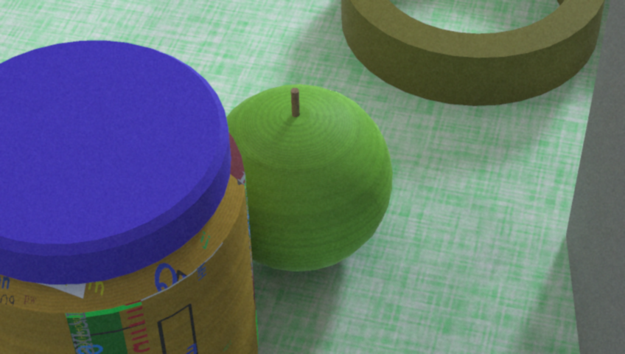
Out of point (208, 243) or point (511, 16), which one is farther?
point (511, 16)

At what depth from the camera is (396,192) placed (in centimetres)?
45.2

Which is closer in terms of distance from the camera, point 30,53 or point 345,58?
point 30,53

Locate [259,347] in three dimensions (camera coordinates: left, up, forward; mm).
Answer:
(17, -54, 407)

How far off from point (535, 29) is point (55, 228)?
228mm

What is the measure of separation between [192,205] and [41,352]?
0.06 metres

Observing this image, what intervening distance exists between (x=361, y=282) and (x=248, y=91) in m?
0.10

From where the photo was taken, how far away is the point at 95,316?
12.57 inches

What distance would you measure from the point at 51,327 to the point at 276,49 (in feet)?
0.69

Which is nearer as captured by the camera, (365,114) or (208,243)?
(208,243)

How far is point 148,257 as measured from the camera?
12.45 inches

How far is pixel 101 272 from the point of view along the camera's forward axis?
0.31 meters

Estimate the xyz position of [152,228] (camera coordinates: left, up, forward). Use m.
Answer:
(0.039, -0.012, 0.311)

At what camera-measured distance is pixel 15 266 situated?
312mm

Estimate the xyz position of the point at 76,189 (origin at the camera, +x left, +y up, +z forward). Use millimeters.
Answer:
(59, -3, 319)

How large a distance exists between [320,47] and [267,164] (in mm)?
126

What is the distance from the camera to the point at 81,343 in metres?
0.33

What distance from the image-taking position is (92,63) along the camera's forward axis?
0.35m

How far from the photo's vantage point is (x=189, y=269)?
32.5cm

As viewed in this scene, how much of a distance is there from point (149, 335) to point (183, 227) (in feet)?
0.11

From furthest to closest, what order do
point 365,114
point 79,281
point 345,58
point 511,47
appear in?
point 345,58 → point 511,47 → point 365,114 → point 79,281

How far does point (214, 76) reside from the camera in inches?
19.50

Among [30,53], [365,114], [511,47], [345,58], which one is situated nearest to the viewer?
[30,53]
